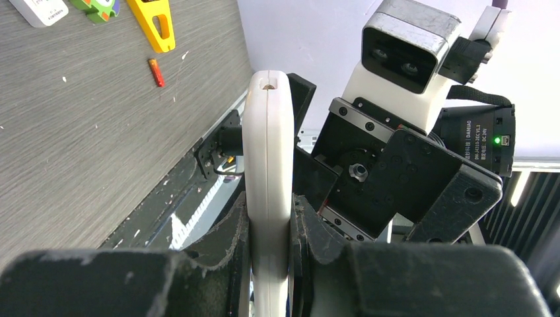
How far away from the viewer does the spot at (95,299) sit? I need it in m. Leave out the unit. 0.029
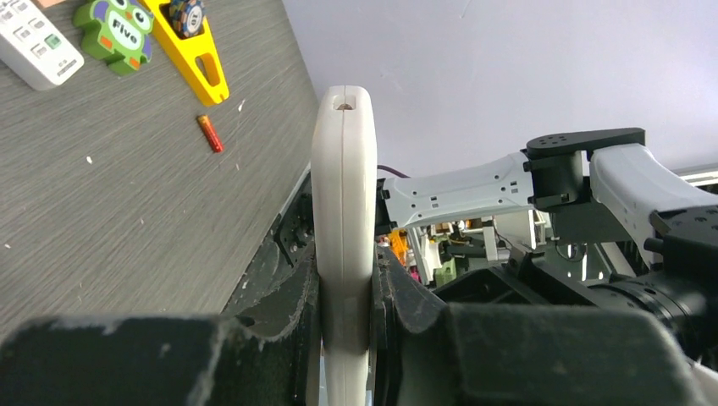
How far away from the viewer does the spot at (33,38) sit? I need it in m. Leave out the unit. 0.230
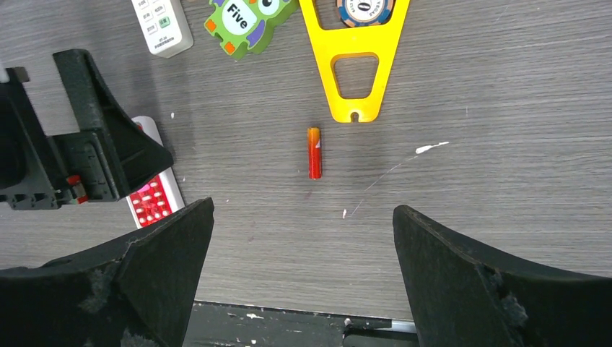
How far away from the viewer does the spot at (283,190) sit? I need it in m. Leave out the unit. 0.283
